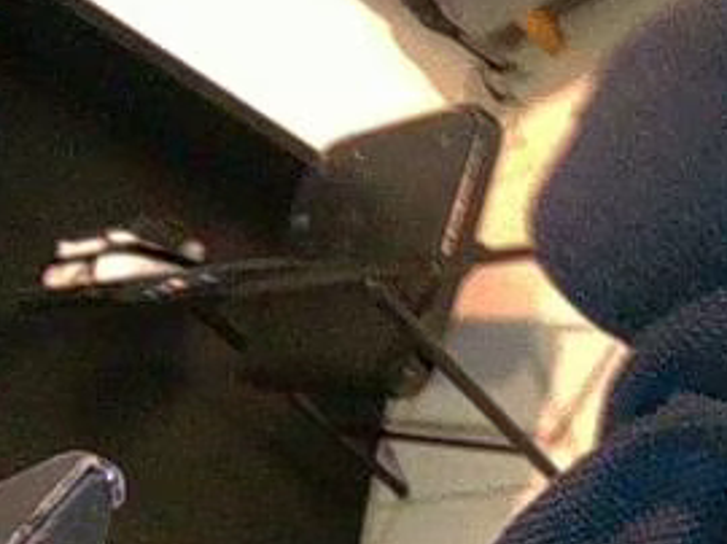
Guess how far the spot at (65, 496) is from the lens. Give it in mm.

96 mm

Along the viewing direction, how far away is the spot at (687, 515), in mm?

112 mm

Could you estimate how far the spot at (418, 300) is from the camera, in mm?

1026 mm

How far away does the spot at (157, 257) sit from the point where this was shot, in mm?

985 mm

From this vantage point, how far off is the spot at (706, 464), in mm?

112 mm

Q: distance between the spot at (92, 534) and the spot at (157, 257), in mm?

898 mm

